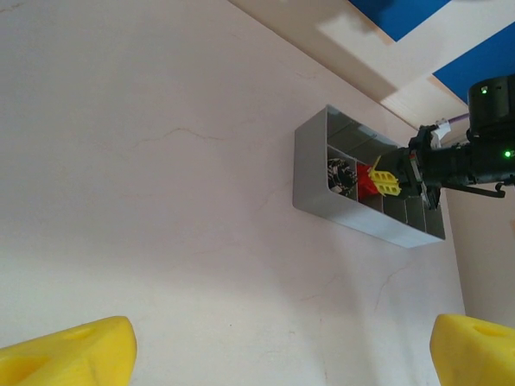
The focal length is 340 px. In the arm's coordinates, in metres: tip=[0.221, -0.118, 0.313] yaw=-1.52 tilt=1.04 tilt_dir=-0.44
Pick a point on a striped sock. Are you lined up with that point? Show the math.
Striped sock: at (340, 175)
Spot straight below the gripper: (79, 351)
Error right in the picture: about 0.271 m
Error up in the picture: about 0.234 m
Picture right, in the arm's axes = (cos(yaw), sin(yaw)) = (cos(-1.52), sin(-1.52)) = (0.051, -0.999)
Picture up, in the arm's axes = (-sin(yaw), cos(yaw)) = (0.999, 0.051)
Move = error right * picture right + error up * picture up = 0.271 * (0.051, -0.999) + 0.234 * (0.999, 0.051) = (0.248, -0.259) m
Goal = tip + move = (0.221, -0.118) + (0.248, -0.259) = (0.469, -0.377) m
Length of the move = sqrt(0.248^2 + (-0.259)^2) = 0.359 m
Lined up (within 0.02 m)? 0.359 >= 0.02, so no
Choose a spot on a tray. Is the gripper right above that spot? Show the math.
Tray: at (346, 207)
Spot straight below the gripper: (79, 351)
Error right in the picture: about 0.309 m
Error up in the picture: about 0.203 m
Picture right, in the arm's axes = (cos(yaw), sin(yaw)) = (cos(-1.52), sin(-1.52)) = (0.051, -0.999)
Picture up, in the arm's axes = (-sin(yaw), cos(yaw)) = (0.999, 0.051)
Move = error right * picture right + error up * picture up = 0.309 * (0.051, -0.999) + 0.203 * (0.999, 0.051) = (0.219, -0.298) m
Goal = tip + move = (0.221, -0.118) + (0.219, -0.298) = (0.440, -0.416) m
Length of the move = sqrt(0.219^2 + (-0.298)^2) = 0.370 m
Lined up (within 0.02 m)? 0.370 >= 0.02, so no
